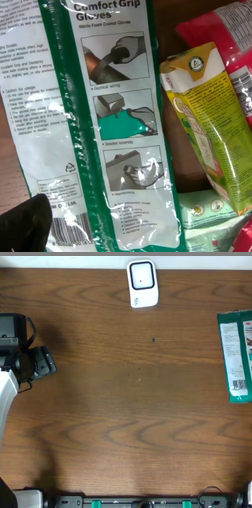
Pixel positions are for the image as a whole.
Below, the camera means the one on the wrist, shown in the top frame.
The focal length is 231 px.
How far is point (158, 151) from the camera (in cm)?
19.5
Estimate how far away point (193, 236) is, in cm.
21.8
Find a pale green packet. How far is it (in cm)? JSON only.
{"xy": [212, 213], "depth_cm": 21.6}
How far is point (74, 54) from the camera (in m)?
0.18
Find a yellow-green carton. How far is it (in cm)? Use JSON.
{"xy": [219, 127], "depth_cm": 16.9}
